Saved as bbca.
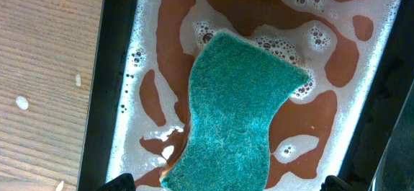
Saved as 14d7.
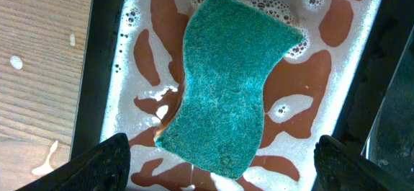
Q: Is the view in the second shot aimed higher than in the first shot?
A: no
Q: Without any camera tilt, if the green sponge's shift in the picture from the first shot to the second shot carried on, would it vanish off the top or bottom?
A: top
